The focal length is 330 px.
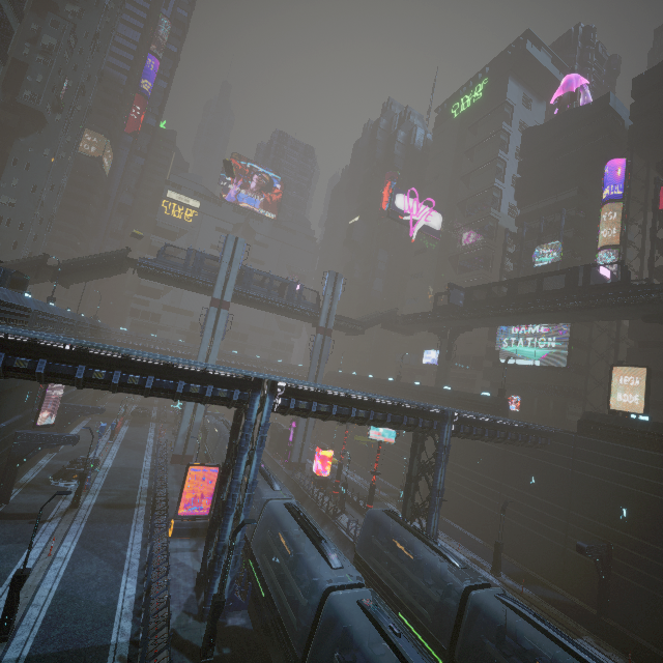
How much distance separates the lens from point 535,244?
158 ft

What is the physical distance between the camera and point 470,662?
14547 millimetres

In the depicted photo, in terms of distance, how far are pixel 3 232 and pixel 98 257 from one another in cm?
2635

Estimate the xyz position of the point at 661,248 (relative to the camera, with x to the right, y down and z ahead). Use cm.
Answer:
(3449, -872, 3466)

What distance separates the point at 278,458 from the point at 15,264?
3715cm

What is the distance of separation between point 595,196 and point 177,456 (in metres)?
63.0

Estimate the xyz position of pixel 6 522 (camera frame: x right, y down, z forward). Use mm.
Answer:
(-20344, 11973, 20766)

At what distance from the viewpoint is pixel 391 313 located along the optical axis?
52.6 metres

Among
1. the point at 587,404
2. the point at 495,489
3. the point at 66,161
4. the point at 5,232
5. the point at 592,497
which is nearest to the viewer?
the point at 592,497

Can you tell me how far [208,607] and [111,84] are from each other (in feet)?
345

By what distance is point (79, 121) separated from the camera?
57.4m

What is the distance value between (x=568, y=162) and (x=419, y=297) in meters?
35.1

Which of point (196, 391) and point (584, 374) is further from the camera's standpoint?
point (584, 374)

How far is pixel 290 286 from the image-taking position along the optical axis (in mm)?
44594

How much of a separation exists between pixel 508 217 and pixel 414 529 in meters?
62.5

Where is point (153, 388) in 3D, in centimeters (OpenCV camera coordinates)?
(-840, 272, 1567)

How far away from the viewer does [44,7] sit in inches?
2008

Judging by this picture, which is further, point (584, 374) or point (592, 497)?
point (584, 374)

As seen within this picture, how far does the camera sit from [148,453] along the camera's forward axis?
38844 millimetres

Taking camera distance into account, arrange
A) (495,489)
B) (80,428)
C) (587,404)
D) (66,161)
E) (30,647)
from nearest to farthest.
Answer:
(30,647)
(495,489)
(587,404)
(80,428)
(66,161)

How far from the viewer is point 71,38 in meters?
51.2

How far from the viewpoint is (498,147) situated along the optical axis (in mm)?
63906

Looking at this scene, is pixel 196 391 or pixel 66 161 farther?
pixel 66 161
